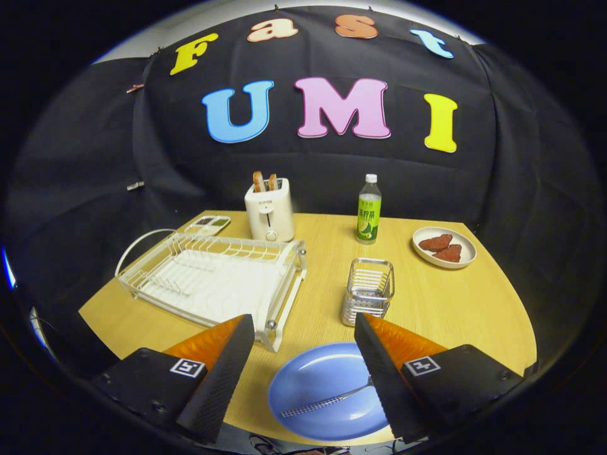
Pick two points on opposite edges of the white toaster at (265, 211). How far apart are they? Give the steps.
Real size ≈ 11.8 cm
Edge pixels: (247, 214), (291, 208)
Size in pixels = √((291 − 247)² + (214 − 208)²) = 44 px
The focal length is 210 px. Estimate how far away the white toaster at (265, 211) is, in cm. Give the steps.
Distance from the camera = focal length × real size / size in pixels = 210 × 11.8 / 44 = 56.3 cm
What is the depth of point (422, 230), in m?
0.574
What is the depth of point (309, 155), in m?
0.724
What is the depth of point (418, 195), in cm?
75.9
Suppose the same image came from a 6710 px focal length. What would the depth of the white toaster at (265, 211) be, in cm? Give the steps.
Distance from the camera = focal length × real size / size in pixels = 6710 × 11.8 / 44 = 1799.5 cm
